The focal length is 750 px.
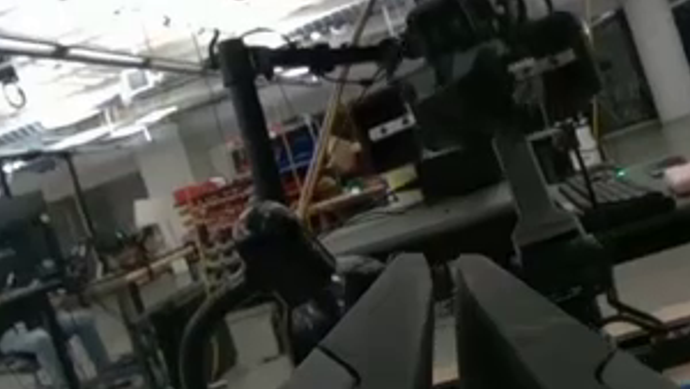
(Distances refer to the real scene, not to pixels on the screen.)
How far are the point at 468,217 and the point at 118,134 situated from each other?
421.3cm

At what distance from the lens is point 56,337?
3938mm

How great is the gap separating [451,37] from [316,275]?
23.0cm

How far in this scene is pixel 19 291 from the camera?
3918mm

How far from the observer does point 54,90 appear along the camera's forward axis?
4.967 m

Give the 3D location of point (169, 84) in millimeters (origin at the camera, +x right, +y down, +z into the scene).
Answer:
(-1192, -757, 5092)

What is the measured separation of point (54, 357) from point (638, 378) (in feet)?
13.802

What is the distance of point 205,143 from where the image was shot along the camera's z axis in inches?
199.34

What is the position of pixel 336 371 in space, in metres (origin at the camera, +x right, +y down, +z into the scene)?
(-0.001, 0.017, 0.071)

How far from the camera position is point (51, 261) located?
4.005m

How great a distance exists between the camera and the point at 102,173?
4996 millimetres

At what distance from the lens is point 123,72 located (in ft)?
16.586

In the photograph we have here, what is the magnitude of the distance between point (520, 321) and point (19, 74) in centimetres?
535.3

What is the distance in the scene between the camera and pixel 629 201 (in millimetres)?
1134

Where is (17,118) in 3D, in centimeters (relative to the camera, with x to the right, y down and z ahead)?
(-215.1, -50.5, 495.6)

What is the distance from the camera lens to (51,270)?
398.8 centimetres

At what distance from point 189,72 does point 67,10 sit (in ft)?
3.014

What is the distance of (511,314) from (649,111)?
16.293ft
